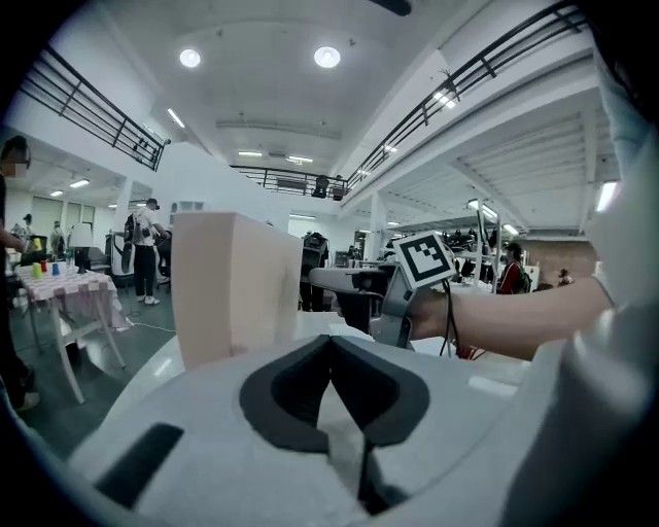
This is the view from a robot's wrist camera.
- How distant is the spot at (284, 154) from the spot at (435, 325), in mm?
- 8834 millimeters
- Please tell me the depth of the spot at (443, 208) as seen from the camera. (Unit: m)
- 3.820 meters
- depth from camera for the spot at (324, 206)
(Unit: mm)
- 5261 millimeters
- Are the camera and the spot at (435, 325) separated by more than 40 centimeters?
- nope
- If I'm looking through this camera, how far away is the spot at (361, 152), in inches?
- 203.4 inches
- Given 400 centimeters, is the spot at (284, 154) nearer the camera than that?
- nope
